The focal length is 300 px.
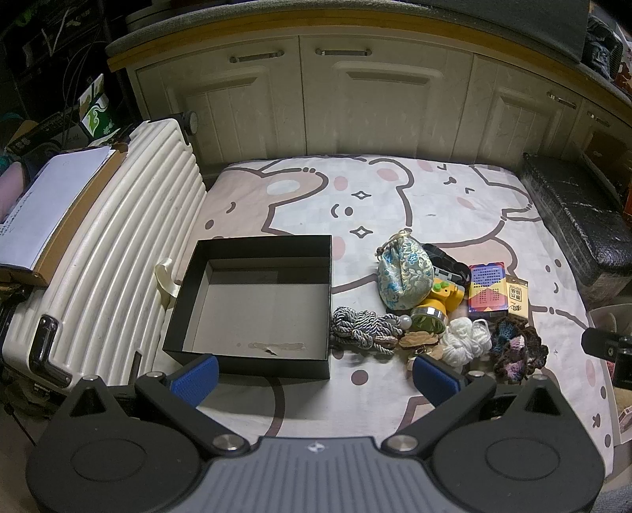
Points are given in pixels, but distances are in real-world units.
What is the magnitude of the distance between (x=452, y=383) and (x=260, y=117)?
618mm

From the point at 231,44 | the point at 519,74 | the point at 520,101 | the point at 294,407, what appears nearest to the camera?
the point at 294,407

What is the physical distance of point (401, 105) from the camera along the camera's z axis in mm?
543

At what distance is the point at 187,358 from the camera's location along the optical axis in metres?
0.333

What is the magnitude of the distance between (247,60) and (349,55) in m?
0.199

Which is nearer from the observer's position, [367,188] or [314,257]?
[314,257]

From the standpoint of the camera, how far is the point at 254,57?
0.428 meters

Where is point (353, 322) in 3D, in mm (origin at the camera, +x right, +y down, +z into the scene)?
(46, 45, 357)

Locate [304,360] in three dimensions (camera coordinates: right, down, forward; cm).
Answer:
(-1.2, 8.0, 30.6)

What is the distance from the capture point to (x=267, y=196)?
0.558m

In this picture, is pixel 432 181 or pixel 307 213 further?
pixel 432 181

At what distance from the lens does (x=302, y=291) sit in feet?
1.378

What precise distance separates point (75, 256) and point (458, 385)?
37.8 cm

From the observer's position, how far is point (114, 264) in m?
0.336

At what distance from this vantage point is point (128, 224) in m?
0.370

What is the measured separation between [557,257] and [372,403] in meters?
0.489

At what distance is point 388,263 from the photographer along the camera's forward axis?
0.380 m

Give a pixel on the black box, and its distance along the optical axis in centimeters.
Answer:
(253, 300), 41.9 centimeters

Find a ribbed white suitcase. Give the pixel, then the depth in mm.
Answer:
[119, 237], 348 mm
